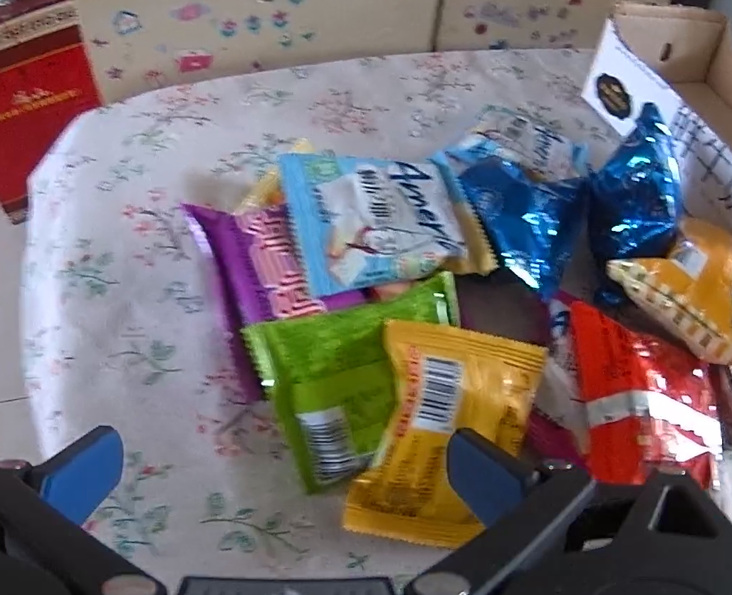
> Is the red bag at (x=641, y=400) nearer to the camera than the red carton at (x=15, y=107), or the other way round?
The red bag.
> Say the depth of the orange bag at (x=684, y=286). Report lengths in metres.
0.216 metres.
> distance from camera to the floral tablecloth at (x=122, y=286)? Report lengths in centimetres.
24.7 centimetres.
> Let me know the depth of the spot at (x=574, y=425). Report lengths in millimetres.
205 millimetres.
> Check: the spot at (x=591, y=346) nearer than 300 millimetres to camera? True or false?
True.
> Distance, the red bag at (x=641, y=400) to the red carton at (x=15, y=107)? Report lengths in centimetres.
62.6 centimetres.
